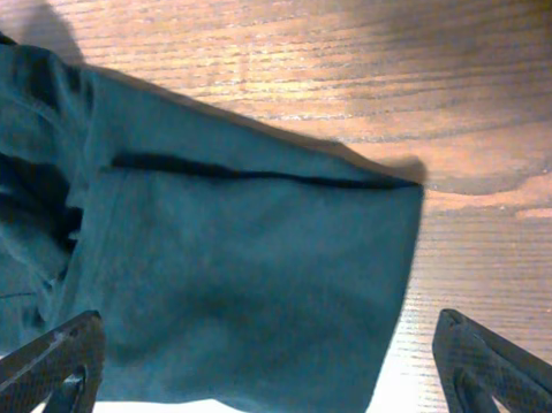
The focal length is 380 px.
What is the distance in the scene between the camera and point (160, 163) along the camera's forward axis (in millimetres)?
260

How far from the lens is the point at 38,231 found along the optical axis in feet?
0.810

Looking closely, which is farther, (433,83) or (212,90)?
(212,90)

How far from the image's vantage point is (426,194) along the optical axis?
0.235 m

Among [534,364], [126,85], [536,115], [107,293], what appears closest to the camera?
[534,364]

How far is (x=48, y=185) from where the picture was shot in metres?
0.271

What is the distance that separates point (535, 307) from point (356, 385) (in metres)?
0.119

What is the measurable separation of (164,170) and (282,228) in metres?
0.093

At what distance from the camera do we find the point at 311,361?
24.2 centimetres

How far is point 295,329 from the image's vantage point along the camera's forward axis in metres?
0.244

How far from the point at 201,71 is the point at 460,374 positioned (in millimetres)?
238

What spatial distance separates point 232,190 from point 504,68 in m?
0.179

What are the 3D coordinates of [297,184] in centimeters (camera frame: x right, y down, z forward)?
(1.4, -1.4, 23.8)

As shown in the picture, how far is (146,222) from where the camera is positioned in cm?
24.9

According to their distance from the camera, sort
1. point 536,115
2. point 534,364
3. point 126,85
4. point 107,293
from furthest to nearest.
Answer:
point 126,85 → point 107,293 → point 536,115 → point 534,364

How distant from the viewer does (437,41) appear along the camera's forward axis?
0.227m

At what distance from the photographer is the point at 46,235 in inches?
9.81

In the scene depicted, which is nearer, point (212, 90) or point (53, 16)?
point (212, 90)

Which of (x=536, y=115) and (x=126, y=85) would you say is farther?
(x=126, y=85)

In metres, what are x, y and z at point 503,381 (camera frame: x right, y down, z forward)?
(0.042, 0.032, 0.070)

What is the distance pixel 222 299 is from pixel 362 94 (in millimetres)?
161

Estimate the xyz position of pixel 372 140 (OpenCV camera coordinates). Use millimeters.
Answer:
(62, -42, 240)

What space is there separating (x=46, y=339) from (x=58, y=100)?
24.8cm
